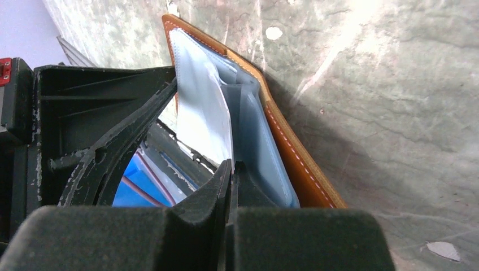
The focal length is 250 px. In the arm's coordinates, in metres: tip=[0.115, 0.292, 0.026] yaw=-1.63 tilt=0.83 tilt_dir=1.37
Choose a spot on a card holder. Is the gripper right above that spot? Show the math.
Card holder: at (230, 138)
Spot straight below the gripper: (254, 151)
Offset right in the picture ≈ 0.001 m
Offset up in the picture ≈ 0.026 m
Picture right, in the arm's axes = (cos(yaw), sin(yaw)) = (cos(-1.63), sin(-1.63)) = (-0.059, -0.998)
Picture up, in the arm's axes = (-sin(yaw), cos(yaw)) = (0.998, -0.059)
Move = offset right × picture right + offset up × picture up = 0.001 × (-0.059, -0.998) + 0.026 × (0.998, -0.059) = (0.026, -0.003) m
New position = tip + move = (0.115, 0.292) + (0.026, -0.003) = (0.141, 0.289) m
Distance to move = √(0.026² + (-0.003)²) = 0.026 m
Lined up (within 0.02 m)? 0.026 ≥ 0.02, so no
